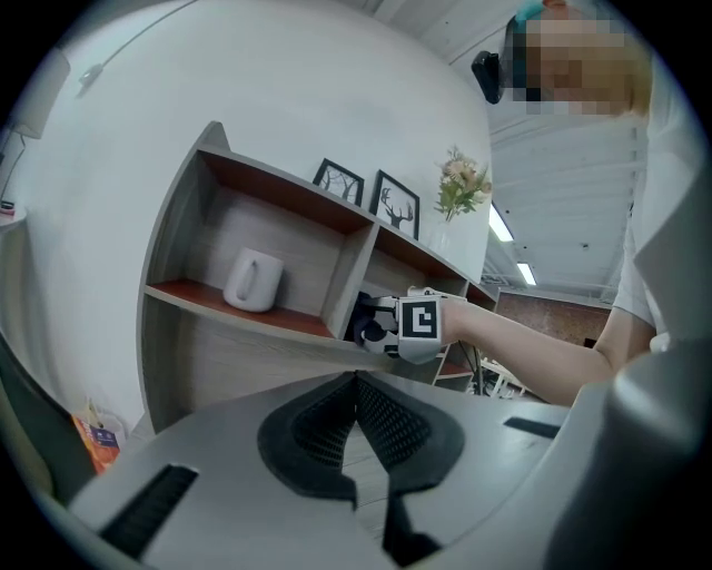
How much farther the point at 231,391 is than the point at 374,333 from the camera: 2.1 inches.
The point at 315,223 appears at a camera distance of 13.9 inches.
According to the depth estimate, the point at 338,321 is 11.1 inches from the camera.
